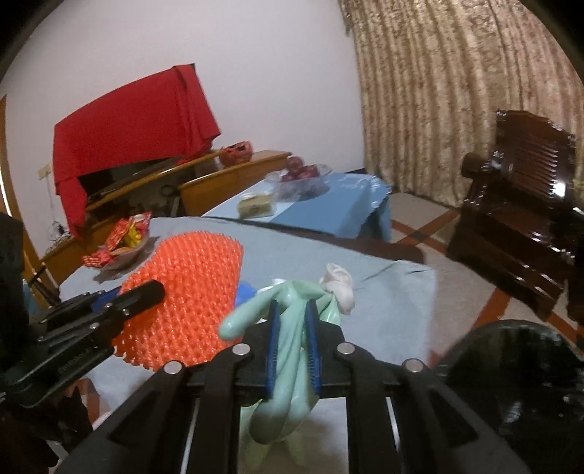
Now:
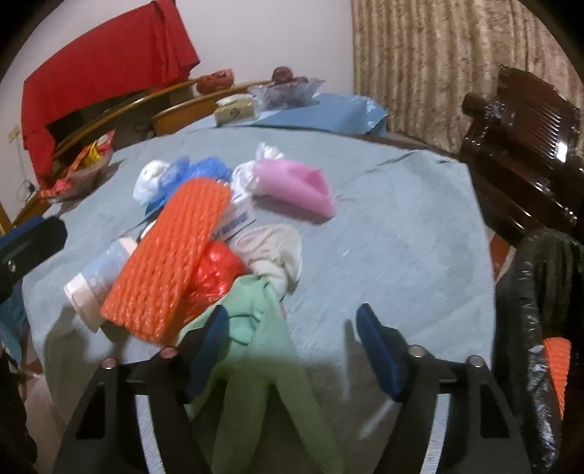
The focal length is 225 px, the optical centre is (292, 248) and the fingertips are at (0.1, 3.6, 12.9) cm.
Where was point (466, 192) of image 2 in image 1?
[422, 304]
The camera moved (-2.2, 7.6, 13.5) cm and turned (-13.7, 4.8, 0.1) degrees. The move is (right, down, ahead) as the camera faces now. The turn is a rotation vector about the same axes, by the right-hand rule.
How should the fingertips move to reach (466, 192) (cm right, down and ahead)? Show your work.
In image 1: (422, 304)
Lens distortion: too large to triangulate
Depth ~ 20.4 cm
Right of the camera ~ 20.9 cm
Down from the camera ~ -6.8 cm
From the fingertips = (right, down, depth) - fingertips = (20.9, -6.8, 20.4) - (0.1, 3.6, 12.9) = (20.8, -10.4, 7.5) cm
Between the fingers? no
